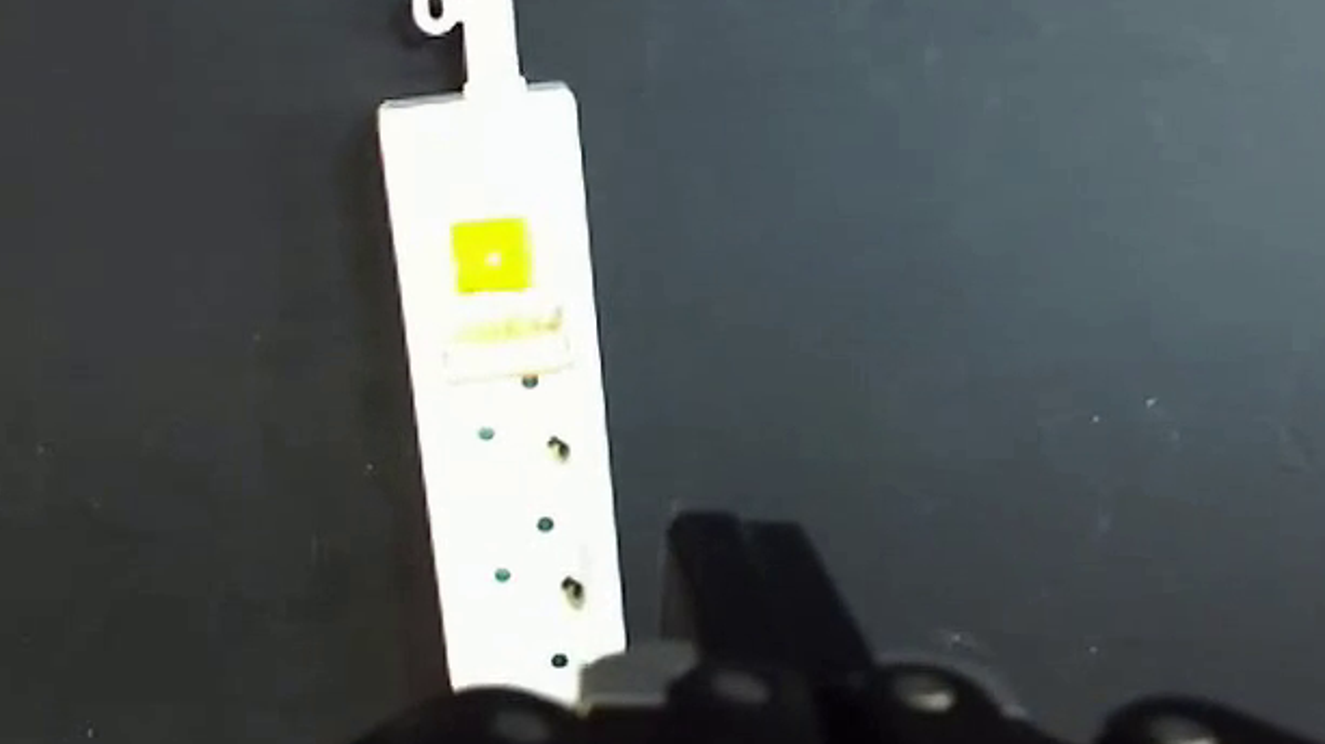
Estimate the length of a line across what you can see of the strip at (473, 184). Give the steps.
True size ≈ 5.4 cm
Edge pixels: (385, 193), (583, 174)
Apparent size = √((583 - 385)² + (193 - 174)²) = 199 px
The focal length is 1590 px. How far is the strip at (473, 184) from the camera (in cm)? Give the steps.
Distance from the camera = focal length × true size / apparent size = 1590 × 5.4 / 199 = 43.1 cm
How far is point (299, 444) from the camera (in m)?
0.460
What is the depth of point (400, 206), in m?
0.433
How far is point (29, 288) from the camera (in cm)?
44.4
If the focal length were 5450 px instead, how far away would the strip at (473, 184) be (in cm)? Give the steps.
Distance from the camera = focal length × true size / apparent size = 5450 × 5.4 / 199 = 147.9 cm
